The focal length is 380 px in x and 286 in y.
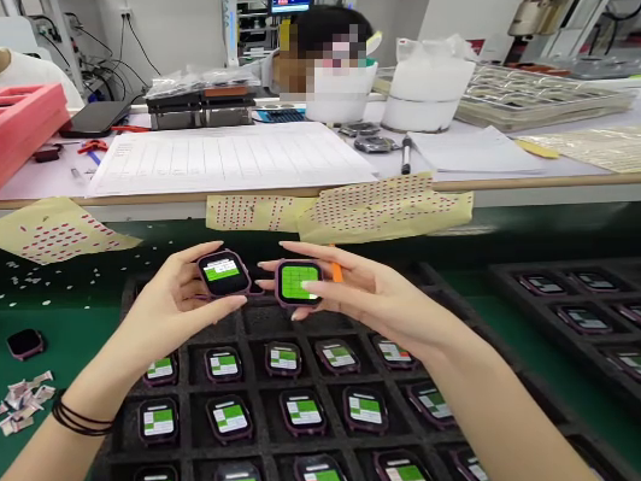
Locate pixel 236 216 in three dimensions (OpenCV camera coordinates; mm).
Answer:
(-89, -34, 417)

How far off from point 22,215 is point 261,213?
0.265 meters

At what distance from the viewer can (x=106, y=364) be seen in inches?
9.56

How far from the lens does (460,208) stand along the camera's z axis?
1.575 ft

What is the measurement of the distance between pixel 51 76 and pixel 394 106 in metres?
1.022

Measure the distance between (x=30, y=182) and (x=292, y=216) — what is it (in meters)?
0.304

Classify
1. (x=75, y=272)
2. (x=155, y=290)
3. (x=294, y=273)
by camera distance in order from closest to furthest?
(x=155, y=290), (x=294, y=273), (x=75, y=272)

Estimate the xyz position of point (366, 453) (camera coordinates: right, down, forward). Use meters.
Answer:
(0.032, 0.243, 0.391)

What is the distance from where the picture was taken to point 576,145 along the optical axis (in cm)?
55.7

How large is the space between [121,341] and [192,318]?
2.12 inches

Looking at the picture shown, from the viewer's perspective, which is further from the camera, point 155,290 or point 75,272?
point 75,272

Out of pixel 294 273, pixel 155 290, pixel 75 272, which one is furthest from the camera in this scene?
pixel 75 272

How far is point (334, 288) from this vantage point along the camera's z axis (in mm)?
304

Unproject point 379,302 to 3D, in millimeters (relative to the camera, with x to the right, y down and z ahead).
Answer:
(37, 56, 301)

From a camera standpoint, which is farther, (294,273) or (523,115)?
(523,115)

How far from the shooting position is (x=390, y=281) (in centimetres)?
31.7

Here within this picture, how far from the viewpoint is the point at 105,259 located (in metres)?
0.607

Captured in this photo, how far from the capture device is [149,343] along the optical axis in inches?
10.14

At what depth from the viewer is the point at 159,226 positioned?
2.305 ft

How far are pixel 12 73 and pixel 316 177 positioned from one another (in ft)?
3.568

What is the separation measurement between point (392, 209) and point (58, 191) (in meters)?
0.366

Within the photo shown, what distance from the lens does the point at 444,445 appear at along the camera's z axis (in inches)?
16.37
